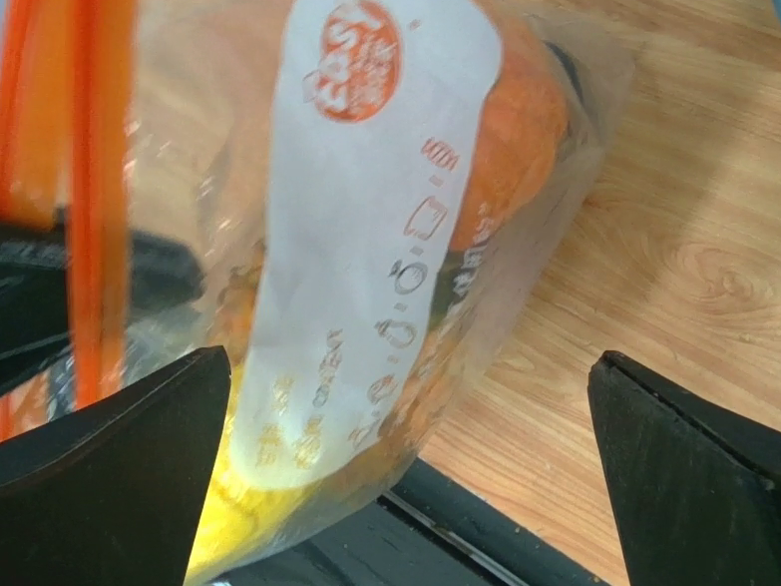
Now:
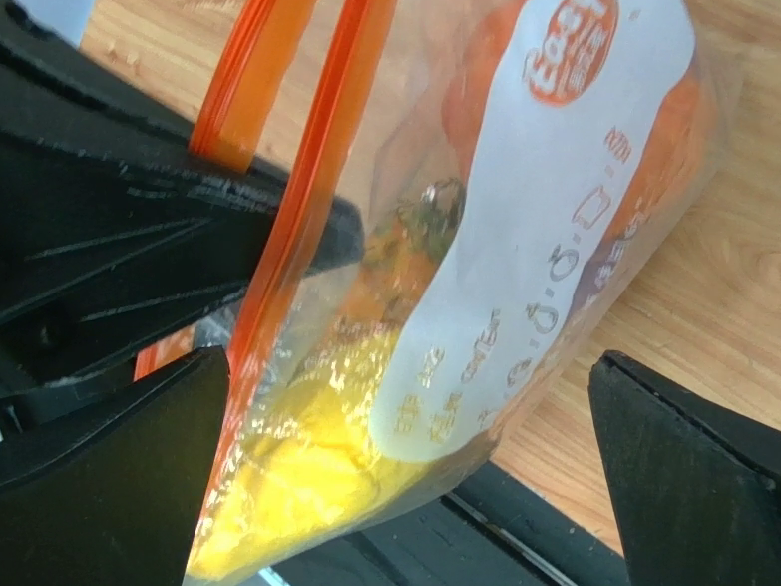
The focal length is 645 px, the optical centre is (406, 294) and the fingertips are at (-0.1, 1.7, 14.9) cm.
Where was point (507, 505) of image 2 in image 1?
[453, 508]
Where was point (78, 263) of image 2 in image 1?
out of view
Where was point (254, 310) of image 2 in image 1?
[89, 358]
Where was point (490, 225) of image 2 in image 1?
[308, 249]
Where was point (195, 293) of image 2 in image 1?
[27, 348]
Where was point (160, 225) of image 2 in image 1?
out of view
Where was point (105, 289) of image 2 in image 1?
out of view
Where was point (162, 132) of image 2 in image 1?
out of view
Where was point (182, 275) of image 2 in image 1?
[9, 333]
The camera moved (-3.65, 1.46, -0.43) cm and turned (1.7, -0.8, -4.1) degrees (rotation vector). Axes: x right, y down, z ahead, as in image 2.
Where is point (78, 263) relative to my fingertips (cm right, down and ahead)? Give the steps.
Match in image 1: out of view, so can't triangulate
Estimated depth ≈ 13.2 cm
Right of the camera = (x - centre x) * depth / focal length = (78 - 406) * 13.2 / 645 = -6.7 cm
Down from the camera = (y - centre y) * depth / focal length = (263 - 294) * 13.2 / 645 = -0.6 cm
Offset = (right, down, depth) - fingertips = (-6.7, -0.6, 13.2) - (-0.1, 1.7, 14.9) = (-6.6, -2.3, -1.7) cm
If I closed now, would that point be between the fingertips? no
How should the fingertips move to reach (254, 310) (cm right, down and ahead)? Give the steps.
Match in image 1: (89, 358)
Lens distortion: small
Corrected for the turn = (89, 358) rotated by (-1.7, 0.8, 4.1) degrees = (95, 354)
Disparity in x = 95 - 254 = -159 px
Pixels from centre = 95 - 406 = -311 px
Depth = (focal length * move right - pixels from centre * move ahead) / disparity = (645 * (-3.65) - (-311) * (-0.43)) / (-159) = (-2354.25 - 133.73) / (-159) = -2487.98 / (-159) = 15.6 cm
Right of the camera = (x - centre x) * depth / focal length = (254 - 406) * 15.6 / 645 = -3.7 cm
Down from the camera = (y - centre y) * depth / focal length = (310 - 294) * 15.6 / 645 = 0.4 cm
Offset = (right, down, depth) - fingertips = (-3.7, 0.4, 15.6) - (-0.1, 1.7, 14.9) = (-3.6, -1.3, 0.7) cm
If I closed now, would that point be between the fingertips? maybe
